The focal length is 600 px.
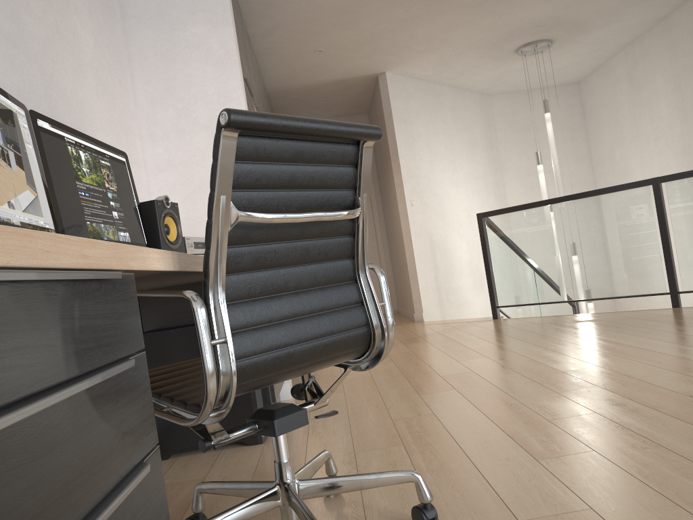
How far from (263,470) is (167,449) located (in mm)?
555

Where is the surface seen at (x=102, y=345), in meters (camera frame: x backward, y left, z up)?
(-0.79, 0.32, -0.11)

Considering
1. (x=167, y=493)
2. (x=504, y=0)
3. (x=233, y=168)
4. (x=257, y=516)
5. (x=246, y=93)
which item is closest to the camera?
(x=233, y=168)

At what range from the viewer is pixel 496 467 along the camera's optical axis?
71.3 inches

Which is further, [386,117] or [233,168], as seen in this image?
[386,117]

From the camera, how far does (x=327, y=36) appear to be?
206 inches

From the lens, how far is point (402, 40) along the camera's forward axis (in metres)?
5.60

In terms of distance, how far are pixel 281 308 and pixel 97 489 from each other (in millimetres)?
658

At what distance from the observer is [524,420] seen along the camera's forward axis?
2.25m

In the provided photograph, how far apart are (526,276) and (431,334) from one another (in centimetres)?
102

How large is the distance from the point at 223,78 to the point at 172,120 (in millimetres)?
374

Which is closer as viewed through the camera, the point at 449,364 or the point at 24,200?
the point at 24,200

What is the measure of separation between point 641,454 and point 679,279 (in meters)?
5.53

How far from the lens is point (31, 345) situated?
0.61 metres

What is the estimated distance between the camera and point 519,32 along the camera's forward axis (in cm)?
587

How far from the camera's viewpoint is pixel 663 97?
6.30m

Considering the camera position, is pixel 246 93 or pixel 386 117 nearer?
pixel 246 93

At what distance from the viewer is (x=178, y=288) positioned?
2.71m

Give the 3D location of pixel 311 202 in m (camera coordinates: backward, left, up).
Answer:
(-1.38, 0.08, 0.13)

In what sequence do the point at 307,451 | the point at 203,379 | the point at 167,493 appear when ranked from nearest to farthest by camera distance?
1. the point at 203,379
2. the point at 167,493
3. the point at 307,451

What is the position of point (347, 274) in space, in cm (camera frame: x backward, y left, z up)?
(-150, 0, -4)

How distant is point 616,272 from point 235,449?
3.61 meters

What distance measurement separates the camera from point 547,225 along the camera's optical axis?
5.19 meters
